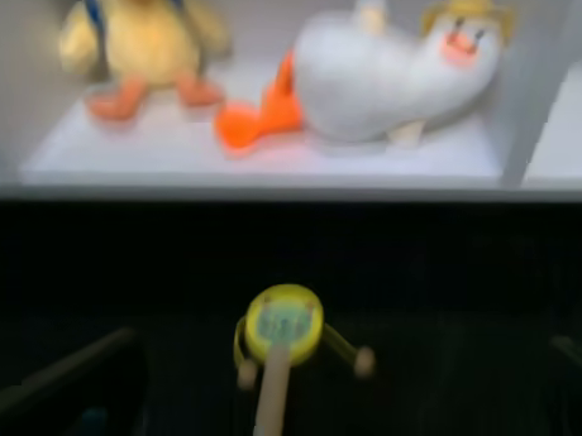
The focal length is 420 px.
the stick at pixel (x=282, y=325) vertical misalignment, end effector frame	11.1 cm down
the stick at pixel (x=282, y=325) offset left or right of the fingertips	4.0 cm to the left
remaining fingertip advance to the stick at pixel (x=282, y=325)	12.0 cm
